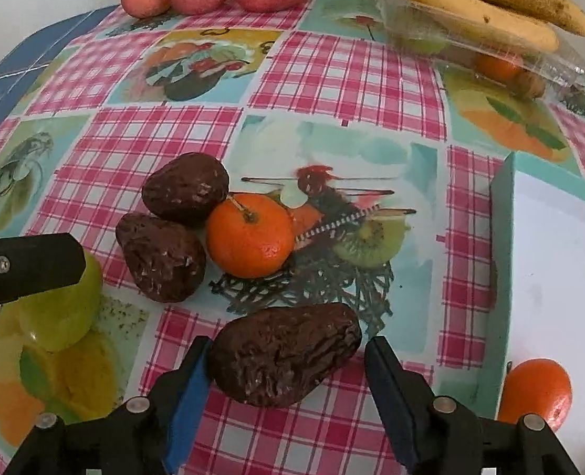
farther from camera (the spot at (515, 144) vs the spot at (168, 396)): The spot at (515, 144)
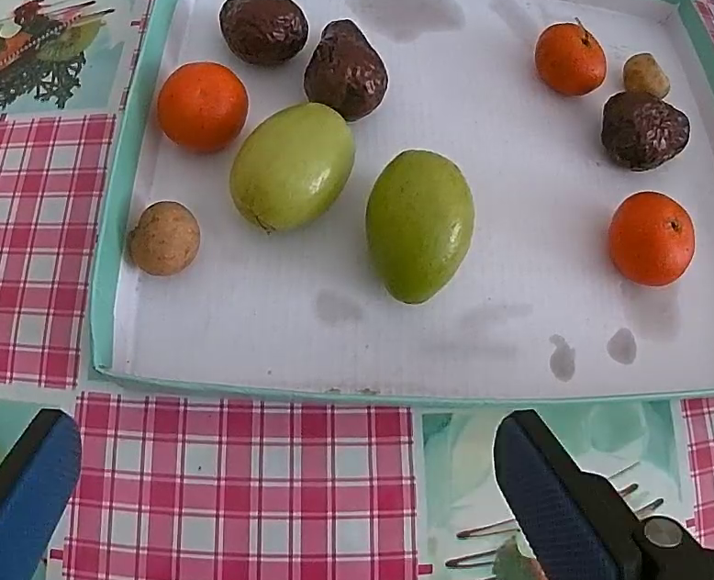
farther from camera (the spot at (160, 462) vs the spot at (85, 185)): The spot at (85, 185)
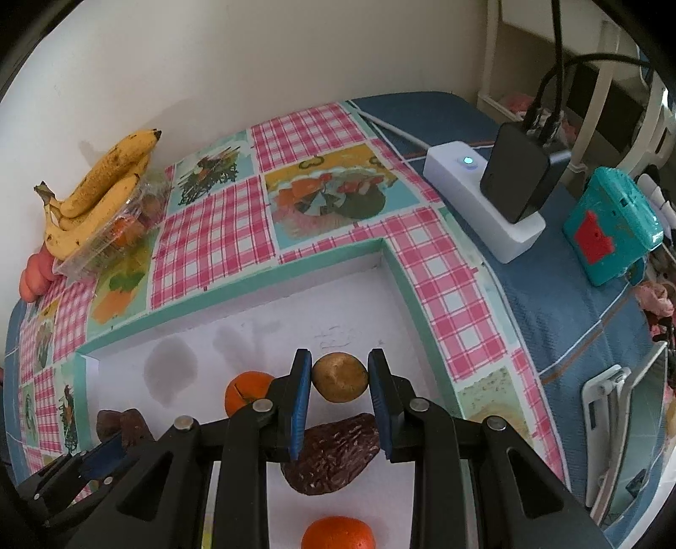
farther from camera (the spot at (496, 398) vs the spot at (384, 182)): The spot at (384, 182)
